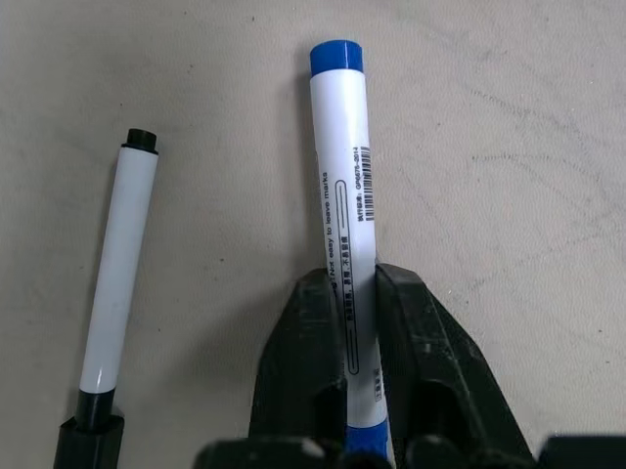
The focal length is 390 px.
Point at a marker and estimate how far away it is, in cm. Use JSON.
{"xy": [337, 80], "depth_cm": 9.1}
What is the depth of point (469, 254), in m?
0.105
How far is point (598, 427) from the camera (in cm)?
10.8
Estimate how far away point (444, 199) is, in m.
0.105
